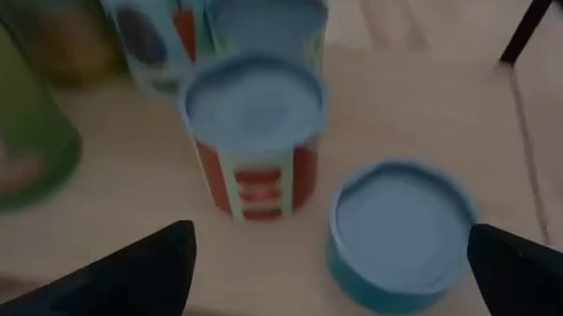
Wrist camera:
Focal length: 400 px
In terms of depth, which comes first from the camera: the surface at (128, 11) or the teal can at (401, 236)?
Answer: the teal can at (401, 236)
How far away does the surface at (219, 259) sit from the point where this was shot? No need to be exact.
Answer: approximately 19 centimetres
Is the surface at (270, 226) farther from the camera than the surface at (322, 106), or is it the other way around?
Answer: the surface at (270, 226)
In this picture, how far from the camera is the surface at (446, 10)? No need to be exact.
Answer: approximately 38 centimetres
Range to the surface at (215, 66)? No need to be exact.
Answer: approximately 19 centimetres
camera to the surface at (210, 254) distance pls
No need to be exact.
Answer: approximately 19 centimetres
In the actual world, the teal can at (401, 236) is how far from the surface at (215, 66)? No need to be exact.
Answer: approximately 12 centimetres
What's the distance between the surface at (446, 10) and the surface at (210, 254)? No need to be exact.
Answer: approximately 33 centimetres
